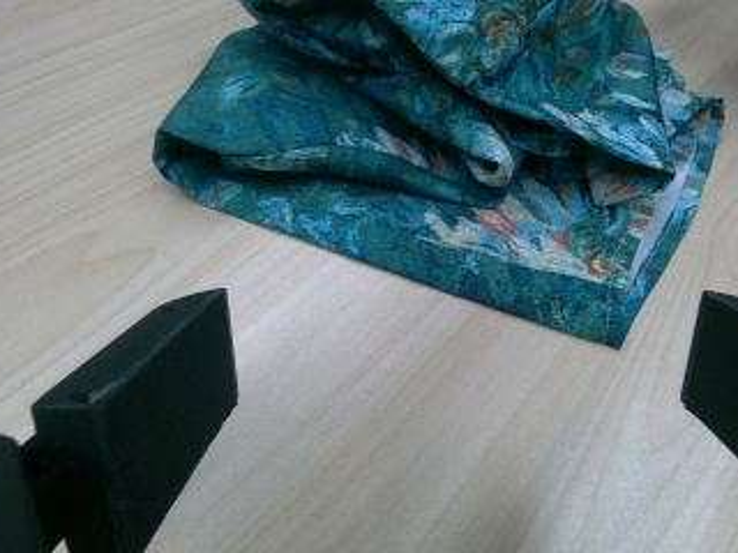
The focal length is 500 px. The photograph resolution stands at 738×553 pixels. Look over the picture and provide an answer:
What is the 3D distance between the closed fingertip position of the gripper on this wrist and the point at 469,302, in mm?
58

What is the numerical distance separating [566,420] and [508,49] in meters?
0.12

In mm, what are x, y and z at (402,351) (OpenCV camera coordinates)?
(11, 24, 159)

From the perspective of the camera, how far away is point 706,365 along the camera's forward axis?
0.278 feet

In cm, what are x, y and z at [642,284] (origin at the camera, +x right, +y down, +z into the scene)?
(9.8, 0.3, 17.0)

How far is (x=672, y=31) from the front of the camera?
26.8 cm

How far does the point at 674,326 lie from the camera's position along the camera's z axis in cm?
16.2

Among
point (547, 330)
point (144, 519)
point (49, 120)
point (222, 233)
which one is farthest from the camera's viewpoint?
point (49, 120)

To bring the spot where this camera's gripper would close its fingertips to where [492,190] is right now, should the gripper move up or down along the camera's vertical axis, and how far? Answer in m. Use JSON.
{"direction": "up", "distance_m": 0.042}

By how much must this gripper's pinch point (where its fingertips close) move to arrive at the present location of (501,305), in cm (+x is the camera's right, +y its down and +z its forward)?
(2.5, 0.2, 5.4)

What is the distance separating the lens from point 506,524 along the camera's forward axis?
13.0 centimetres

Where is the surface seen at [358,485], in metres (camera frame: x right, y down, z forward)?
(-0.003, 0.057, 0.137)

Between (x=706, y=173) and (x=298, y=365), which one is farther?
(x=706, y=173)

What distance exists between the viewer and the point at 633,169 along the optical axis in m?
0.19

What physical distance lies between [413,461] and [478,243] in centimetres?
8.0

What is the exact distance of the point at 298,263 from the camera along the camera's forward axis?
0.18 meters

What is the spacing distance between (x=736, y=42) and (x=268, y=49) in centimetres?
25.7

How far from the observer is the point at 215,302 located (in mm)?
87

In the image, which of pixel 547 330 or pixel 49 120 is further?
pixel 49 120

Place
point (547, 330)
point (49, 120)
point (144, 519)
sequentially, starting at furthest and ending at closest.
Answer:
point (49, 120), point (547, 330), point (144, 519)

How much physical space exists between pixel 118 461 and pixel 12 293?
0.14 metres

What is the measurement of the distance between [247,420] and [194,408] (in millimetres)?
70

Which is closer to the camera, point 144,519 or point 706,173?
point 144,519

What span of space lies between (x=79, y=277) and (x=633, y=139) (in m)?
0.20

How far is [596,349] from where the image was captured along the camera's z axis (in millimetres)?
158

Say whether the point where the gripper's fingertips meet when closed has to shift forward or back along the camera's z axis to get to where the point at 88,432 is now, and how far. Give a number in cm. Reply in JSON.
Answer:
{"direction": "back", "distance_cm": 5.1}

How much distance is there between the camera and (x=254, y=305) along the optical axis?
169 mm
